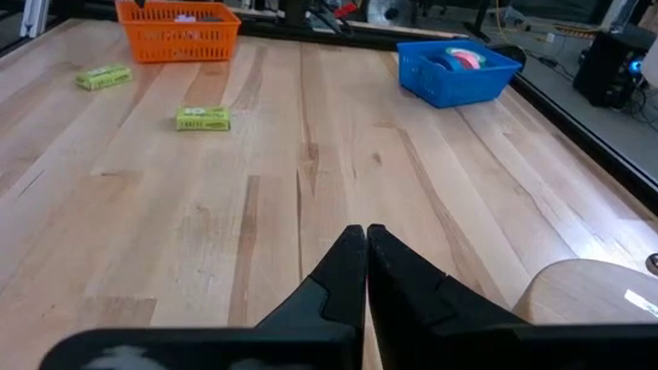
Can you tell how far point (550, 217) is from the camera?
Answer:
~14.1 inches.
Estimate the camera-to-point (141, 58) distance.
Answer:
~20.5 inches.
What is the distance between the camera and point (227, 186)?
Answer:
~13.3 inches.
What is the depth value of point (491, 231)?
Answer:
~13.1 inches.
